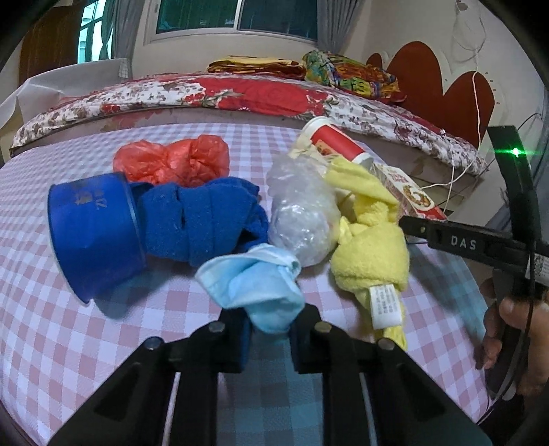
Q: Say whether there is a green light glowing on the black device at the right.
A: Yes, a green light is glowing near the top of the black device.
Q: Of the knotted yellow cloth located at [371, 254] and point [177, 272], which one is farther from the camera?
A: Point [177, 272]
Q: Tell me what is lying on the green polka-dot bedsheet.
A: The sheet is actually checked in pale pinkish and bluish tones, and a pile of crumpled cloths, plastic and cup-like containers is lying on it.
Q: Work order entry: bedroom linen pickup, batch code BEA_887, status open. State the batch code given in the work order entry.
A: Batch code BEA_887
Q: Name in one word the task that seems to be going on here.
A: Sorting
